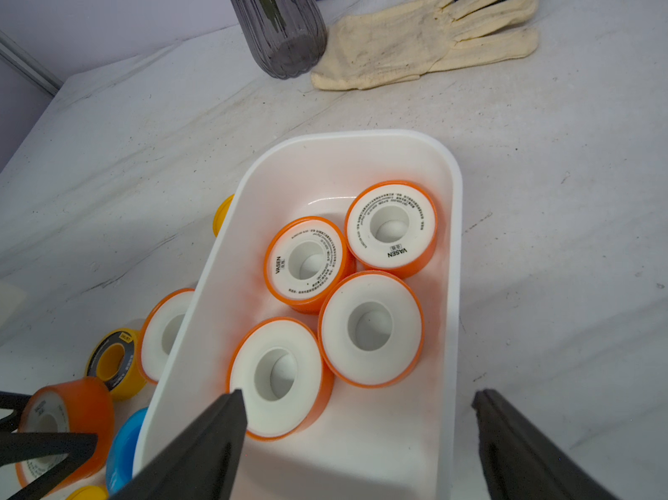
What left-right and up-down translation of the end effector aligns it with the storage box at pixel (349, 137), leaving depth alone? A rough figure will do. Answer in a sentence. To line the gripper up with the storage box at pixel (349, 137), it should move 1 cm left and 6 cm up.
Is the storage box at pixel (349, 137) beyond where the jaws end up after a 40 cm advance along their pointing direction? no
